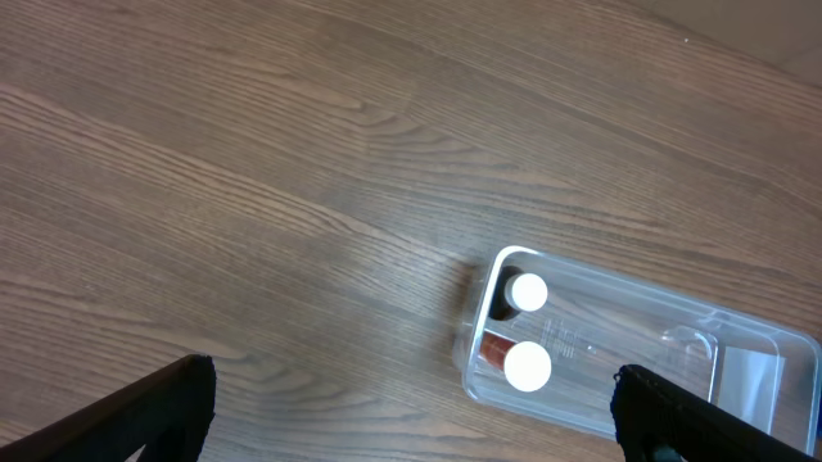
How far from the camera would you say the container is?
A: 45.4 cm B: 191.0 cm C: 391.7 cm D: 93.1 cm
=> A
Could you tell me the width of the white cap seen at (527, 366)?
A: 7.2 cm B: 1.6 cm C: 3.4 cm
=> C
